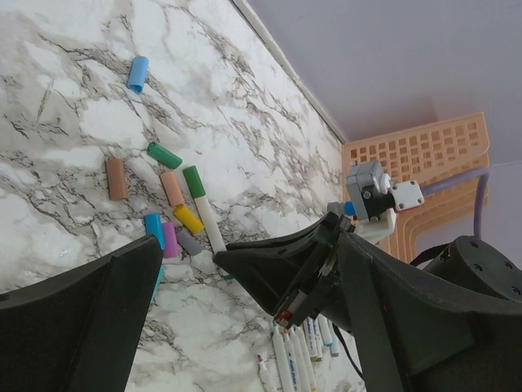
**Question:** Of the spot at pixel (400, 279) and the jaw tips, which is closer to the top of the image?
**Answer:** The jaw tips

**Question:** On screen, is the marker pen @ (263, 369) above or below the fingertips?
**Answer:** Below

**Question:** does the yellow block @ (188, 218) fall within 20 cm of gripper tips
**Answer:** Yes

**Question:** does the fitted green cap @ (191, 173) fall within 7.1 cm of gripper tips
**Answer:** No

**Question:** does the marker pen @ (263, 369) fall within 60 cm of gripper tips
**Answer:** Yes

